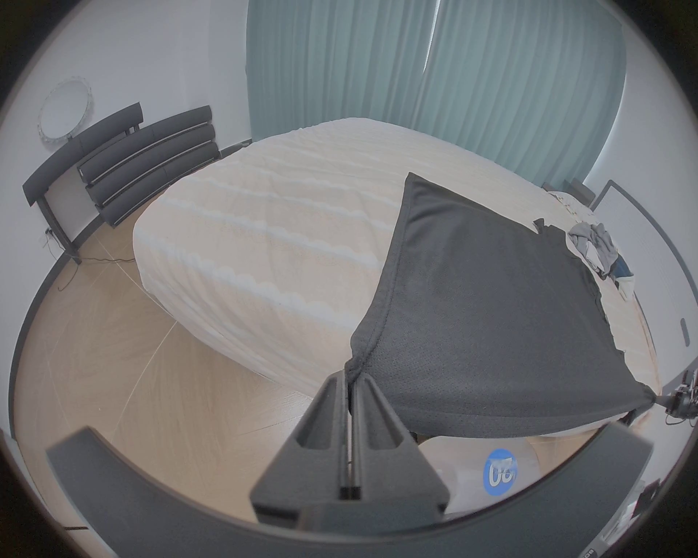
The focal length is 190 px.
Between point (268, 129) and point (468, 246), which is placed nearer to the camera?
point (468, 246)

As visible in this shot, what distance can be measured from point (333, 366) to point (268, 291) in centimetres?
10.3

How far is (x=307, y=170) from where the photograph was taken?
0.351 m

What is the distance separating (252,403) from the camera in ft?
1.449

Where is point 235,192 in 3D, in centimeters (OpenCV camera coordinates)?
(-18.8, -14.7, 27.2)

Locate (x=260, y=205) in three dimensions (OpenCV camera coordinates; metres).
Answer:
(-0.129, -0.110, 0.256)

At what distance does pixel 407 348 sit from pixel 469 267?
14.7 cm

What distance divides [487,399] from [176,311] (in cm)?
46.0

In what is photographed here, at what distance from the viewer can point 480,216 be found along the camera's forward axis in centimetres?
31.9

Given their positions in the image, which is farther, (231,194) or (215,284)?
(231,194)

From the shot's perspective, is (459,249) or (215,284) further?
(459,249)

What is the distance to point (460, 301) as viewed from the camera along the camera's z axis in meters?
0.178

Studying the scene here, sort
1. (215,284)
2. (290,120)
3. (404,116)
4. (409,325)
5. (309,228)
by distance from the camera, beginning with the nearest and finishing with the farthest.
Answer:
(409,325) → (215,284) → (309,228) → (404,116) → (290,120)

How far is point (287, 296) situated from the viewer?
182 millimetres

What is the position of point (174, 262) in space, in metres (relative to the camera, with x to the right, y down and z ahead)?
(-0.225, -0.023, 0.192)

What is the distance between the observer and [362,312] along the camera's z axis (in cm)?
17.9

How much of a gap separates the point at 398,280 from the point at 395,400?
11.9 centimetres

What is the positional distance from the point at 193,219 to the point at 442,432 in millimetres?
385

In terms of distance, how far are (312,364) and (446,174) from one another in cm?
57.8

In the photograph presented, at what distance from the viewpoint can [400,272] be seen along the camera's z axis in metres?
0.210

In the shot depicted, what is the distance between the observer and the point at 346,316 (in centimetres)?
17.6

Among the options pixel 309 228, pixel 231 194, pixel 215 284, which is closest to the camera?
pixel 215 284

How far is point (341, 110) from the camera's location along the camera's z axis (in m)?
1.298
